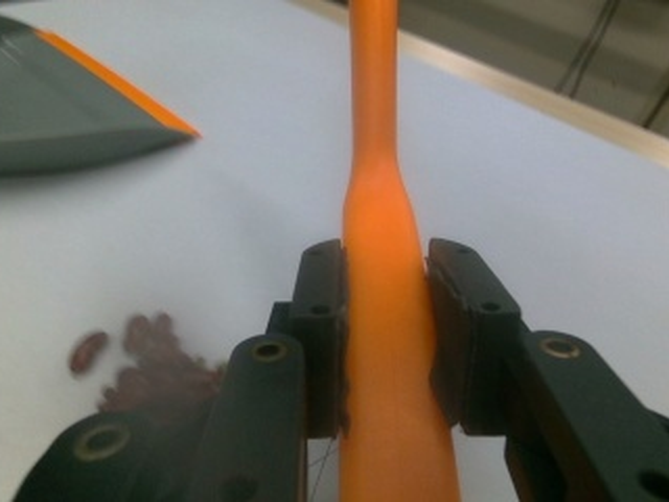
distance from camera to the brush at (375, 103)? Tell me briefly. The brush at (375, 103) is at a depth of 121 mm.
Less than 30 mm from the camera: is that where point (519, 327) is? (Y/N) N
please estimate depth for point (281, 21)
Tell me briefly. From the lens, point (281, 21) is about 415 mm away.
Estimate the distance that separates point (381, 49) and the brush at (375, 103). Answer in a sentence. As the crow flies, point (381, 49) to the brush at (375, 103) is 15 mm.
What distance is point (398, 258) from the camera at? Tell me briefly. Point (398, 258) is at a depth of 98 mm.
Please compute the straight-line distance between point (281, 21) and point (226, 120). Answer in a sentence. Point (226, 120) lies at a distance from point (281, 21) of about 181 mm.
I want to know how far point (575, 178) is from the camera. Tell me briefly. Judging by eye, point (575, 178) is 285 mm from the camera.
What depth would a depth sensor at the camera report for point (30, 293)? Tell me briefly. The distance between the lens and point (30, 293) is 182 mm.
